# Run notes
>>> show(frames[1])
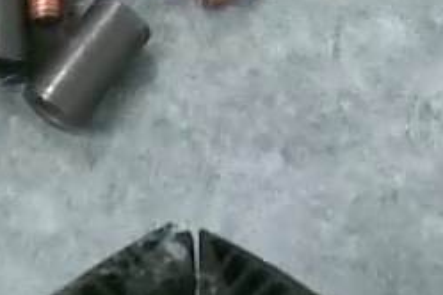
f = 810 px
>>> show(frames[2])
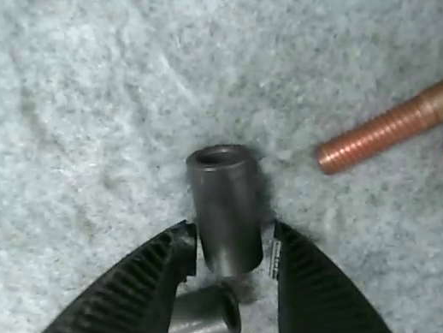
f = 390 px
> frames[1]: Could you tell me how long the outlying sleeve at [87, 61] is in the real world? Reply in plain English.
My estimate is 1.4 in.
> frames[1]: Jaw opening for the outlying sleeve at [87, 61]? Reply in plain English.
0.7 in
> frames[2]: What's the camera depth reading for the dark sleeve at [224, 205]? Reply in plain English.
Roughly 4.2 in from the viewpoint.
